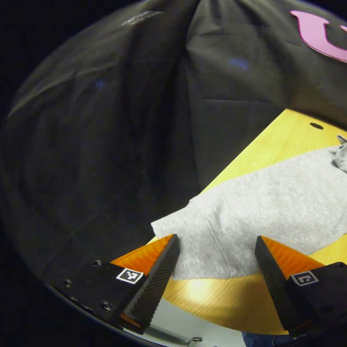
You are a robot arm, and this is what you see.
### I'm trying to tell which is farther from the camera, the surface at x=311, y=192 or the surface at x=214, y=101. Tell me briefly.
The surface at x=214, y=101.

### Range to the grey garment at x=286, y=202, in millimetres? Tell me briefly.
Maybe 155mm.

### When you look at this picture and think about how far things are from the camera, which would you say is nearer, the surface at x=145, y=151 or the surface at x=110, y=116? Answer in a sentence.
That's the surface at x=110, y=116.

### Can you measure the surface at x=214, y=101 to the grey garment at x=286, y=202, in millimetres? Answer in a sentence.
I get 487mm.

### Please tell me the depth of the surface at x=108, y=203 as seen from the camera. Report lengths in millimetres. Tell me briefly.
449mm.

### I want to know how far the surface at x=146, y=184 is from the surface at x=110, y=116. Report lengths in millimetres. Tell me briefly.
About 295mm apart.

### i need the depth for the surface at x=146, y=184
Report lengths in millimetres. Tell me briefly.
Roughly 551mm.

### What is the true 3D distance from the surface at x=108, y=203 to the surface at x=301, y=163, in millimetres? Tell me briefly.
About 512mm.

